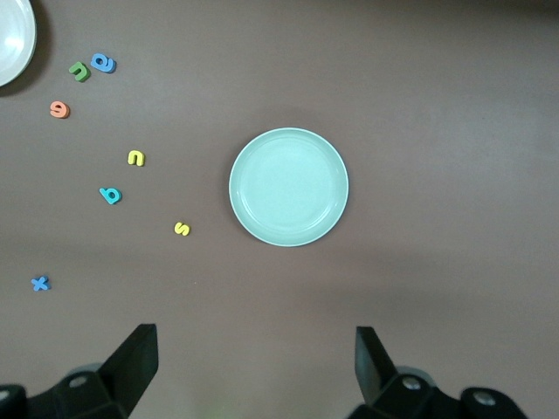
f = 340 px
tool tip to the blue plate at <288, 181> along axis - 42.5 cm
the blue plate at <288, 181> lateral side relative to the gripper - right
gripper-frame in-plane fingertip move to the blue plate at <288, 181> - right 2.7 cm / up 6.2 cm
